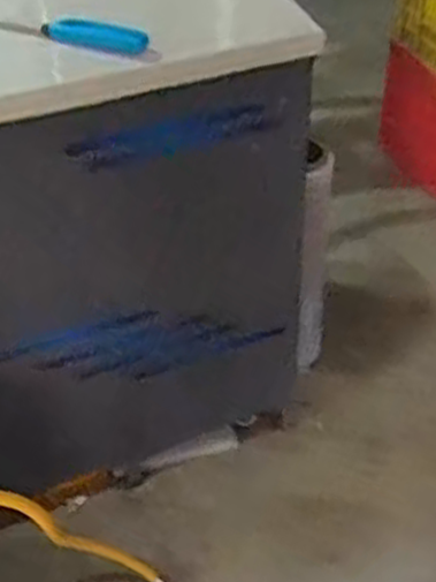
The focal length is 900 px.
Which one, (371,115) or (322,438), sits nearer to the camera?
(322,438)

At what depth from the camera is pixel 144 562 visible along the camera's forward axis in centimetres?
164.0

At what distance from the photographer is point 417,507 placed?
181.8cm

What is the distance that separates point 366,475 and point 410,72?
1.074 metres

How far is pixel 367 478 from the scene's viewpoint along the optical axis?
6.095ft

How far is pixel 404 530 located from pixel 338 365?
0.483m

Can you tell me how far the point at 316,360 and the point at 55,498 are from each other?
0.669 metres

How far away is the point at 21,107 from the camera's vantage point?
1233mm

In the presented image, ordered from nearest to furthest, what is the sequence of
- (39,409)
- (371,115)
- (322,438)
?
(39,409) → (322,438) → (371,115)

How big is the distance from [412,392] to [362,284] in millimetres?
401

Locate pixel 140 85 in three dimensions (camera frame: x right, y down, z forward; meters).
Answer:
(-0.097, -0.264, 1.232)

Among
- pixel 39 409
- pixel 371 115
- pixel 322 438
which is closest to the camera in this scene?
pixel 39 409

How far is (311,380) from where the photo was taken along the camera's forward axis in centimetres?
194.0

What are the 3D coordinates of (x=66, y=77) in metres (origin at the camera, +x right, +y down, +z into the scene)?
(-0.195, -0.274, 1.247)

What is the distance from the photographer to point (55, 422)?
1687mm

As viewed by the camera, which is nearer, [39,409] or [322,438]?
[39,409]

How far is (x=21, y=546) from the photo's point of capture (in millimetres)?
1724

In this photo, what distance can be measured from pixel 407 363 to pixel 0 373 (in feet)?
2.980

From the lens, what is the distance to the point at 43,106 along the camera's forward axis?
123.9 centimetres

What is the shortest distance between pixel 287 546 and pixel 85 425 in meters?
0.463

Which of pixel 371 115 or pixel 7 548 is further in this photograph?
pixel 371 115

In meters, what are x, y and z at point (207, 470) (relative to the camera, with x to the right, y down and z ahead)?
(-0.022, 0.369, 1.825)

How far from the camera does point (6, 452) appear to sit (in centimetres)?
169.5
